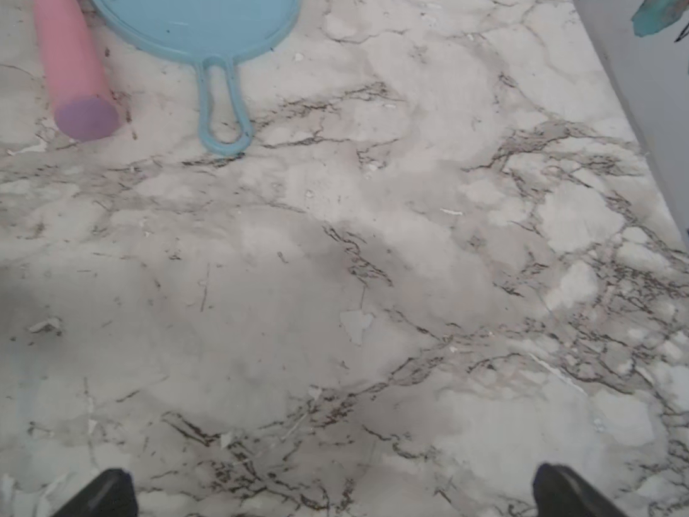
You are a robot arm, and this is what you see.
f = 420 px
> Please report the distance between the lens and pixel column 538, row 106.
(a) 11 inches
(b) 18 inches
(a) 11 inches
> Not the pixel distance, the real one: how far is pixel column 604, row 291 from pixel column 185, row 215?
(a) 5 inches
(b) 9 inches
(b) 9 inches
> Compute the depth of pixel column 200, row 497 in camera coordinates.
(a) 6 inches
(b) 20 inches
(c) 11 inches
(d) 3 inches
(a) 6 inches
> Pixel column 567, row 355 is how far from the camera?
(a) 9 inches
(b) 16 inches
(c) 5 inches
(a) 9 inches
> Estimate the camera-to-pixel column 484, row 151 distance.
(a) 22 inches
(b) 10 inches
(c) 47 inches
(b) 10 inches
